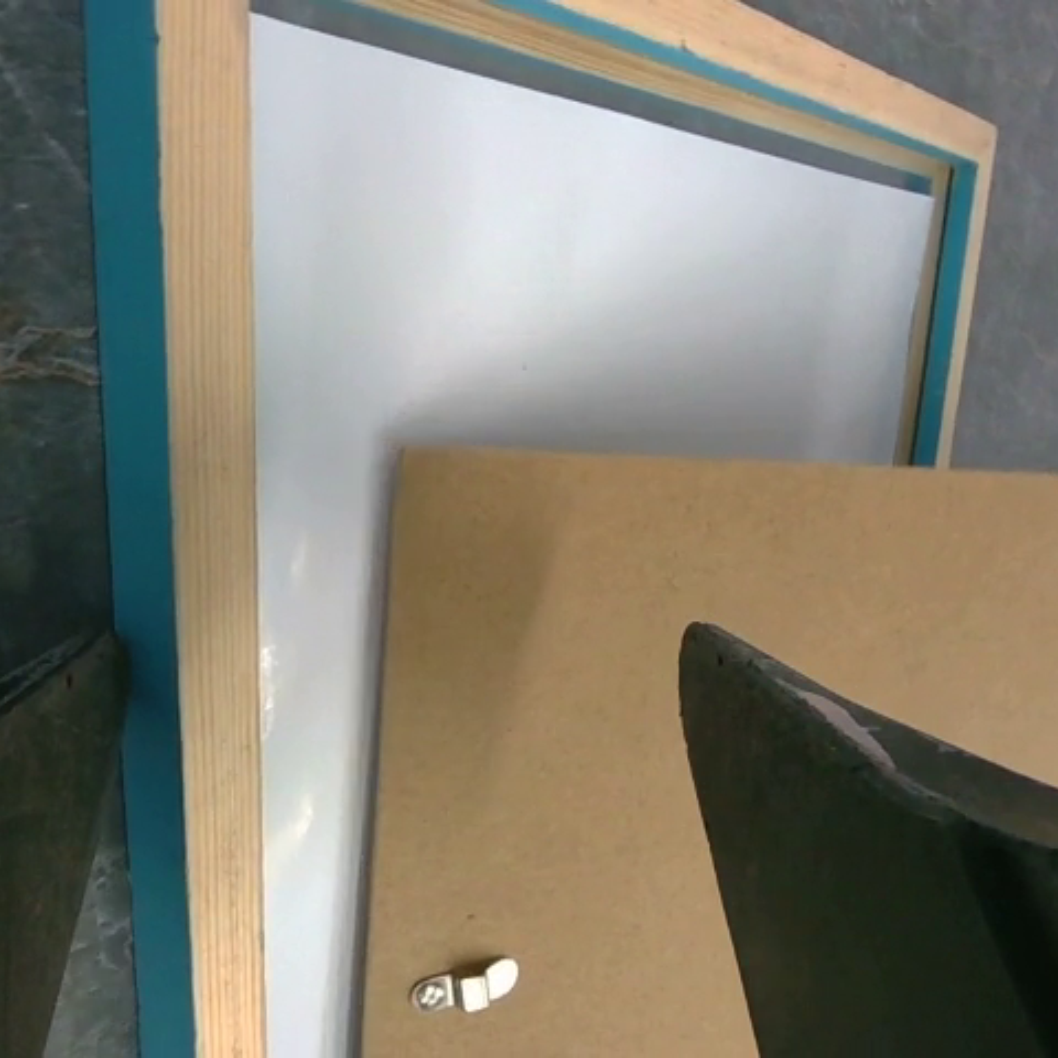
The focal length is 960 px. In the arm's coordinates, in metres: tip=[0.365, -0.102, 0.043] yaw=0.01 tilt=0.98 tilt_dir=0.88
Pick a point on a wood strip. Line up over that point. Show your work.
Wood strip: pixel (199, 208)
Spot straight below the gripper: (276, 611)
Gap right in the image ≈ -0.018 m
Gap up in the image ≈ 0.067 m
Image right, in the arm's axes = (cos(yaw), sin(yaw)) = (cos(0.01), sin(0.01)) = (1.000, 0.010)
Image up, in the arm's axes = (-sin(yaw), cos(yaw)) = (-0.010, 1.000)
Move = gap right × image right + gap up × image up = -0.018 × (1.000, 0.010) + 0.067 × (-0.010, 1.000) = (-0.019, 0.067) m
Target = tip + move = (0.365, -0.102) + (-0.019, 0.067) = (0.346, -0.035) m
Distance to move = √((-0.019)² + 0.067²) = 0.070 m
Lined up before the move (within 0.02 m)? 0.070 ≥ 0.02, so no
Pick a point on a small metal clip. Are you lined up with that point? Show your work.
Small metal clip: pixel (470, 986)
Spot straight below the gripper: (276, 611)
Gap right in the image ≈ 0.037 m
Gap up in the image ≈ -0.088 m
Image right, in the arm's axes = (cos(yaw), sin(yaw)) = (cos(0.01), sin(0.01)) = (1.000, 0.010)
Image up, in the arm's axes = (-sin(yaw), cos(yaw)) = (-0.010, 1.000)
Move = gap right × image right + gap up × image up = 0.037 × (1.000, 0.010) + (-0.088) × (-0.010, 1.000) = (0.038, -0.088) m
Target = tip + move = (0.365, -0.102) + (0.038, -0.088) = (0.403, -0.190) m
Distance to move = √(0.038² + (-0.088)²) = 0.096 m
Lined up (within 0.02 m)? 0.096 ≥ 0.02, so no
